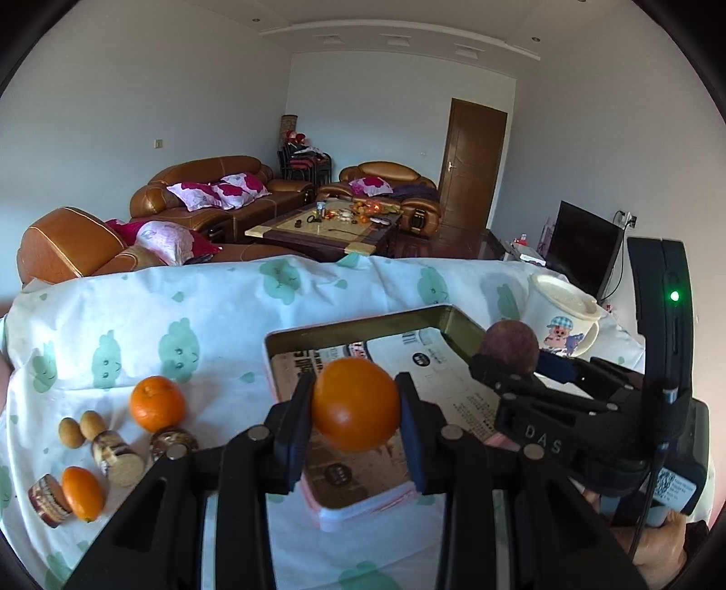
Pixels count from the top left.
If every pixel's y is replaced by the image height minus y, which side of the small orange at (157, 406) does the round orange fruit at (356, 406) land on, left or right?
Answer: Right
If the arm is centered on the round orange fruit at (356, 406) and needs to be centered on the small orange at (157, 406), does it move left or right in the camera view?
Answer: Left
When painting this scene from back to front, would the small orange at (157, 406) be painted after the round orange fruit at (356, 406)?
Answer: No
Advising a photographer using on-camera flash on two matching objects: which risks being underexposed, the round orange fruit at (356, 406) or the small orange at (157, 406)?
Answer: The small orange
